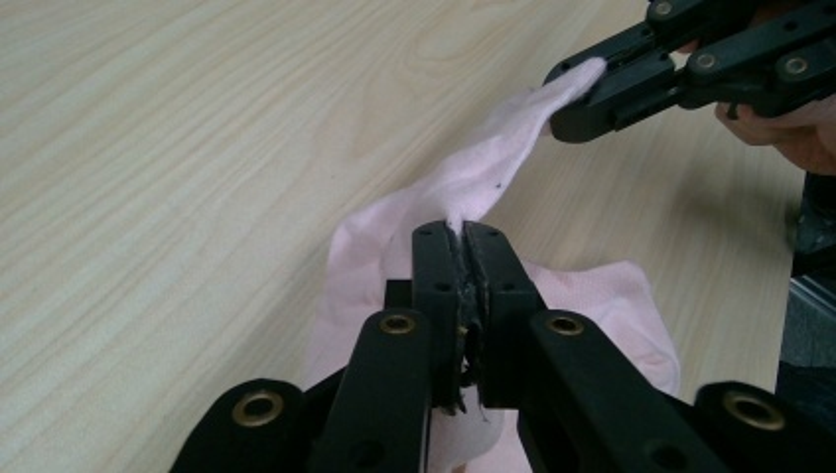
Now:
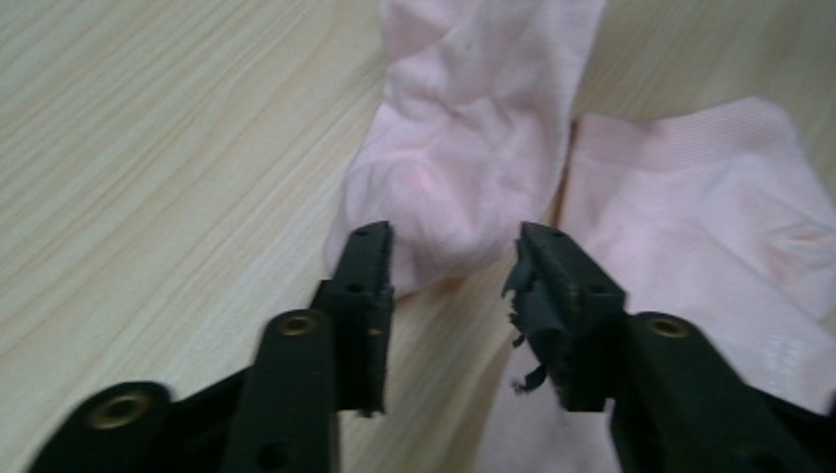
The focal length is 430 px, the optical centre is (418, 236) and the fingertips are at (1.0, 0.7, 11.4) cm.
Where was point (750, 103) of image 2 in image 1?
[623, 265]
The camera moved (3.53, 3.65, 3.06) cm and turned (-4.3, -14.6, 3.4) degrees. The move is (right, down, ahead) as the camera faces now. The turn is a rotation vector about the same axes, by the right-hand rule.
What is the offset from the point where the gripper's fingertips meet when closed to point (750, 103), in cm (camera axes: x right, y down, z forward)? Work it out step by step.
Match in image 1: (623, 265)
Lens distortion: small
Without the rotation = (623, 265) rotated by (4.3, 14.6, -3.4) degrees = (780, 217)
Parallax in y = 217 - 103 = 114 px
Pixels from centre = 217 - 236 = -19 px
Depth = (focal length · move down - pixels from centre · move ahead) / parallax = (430 · 3.65 - (-19) · 3.06) / 114 = (1569.5 - (-58.14)) / 114 = 1627.64 / 114 = 14.3 cm
Right of the camera ≈ 11.2 cm
Down from the camera ≈ -4.5 cm
Offset = (right, down, depth) - fingertips = (11.2, -4.5, 14.3) - (1.0, 0.7, 11.4) = (10.2, -5.2, 2.9) cm
Between the fingers? no
